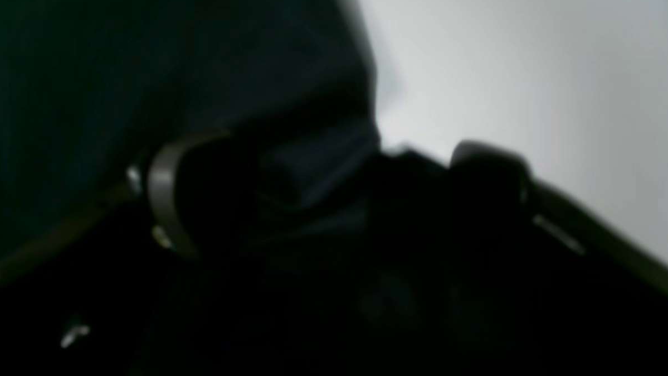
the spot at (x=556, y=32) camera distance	13 cm.
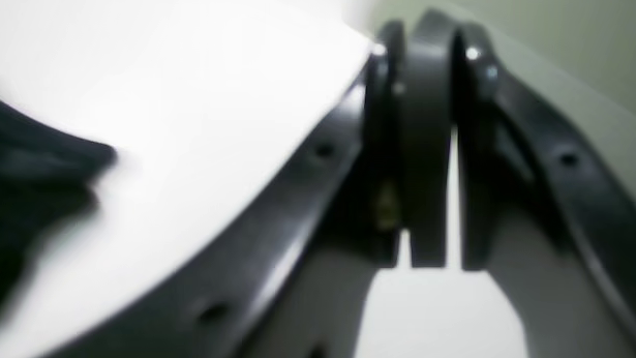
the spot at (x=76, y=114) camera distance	43 cm.
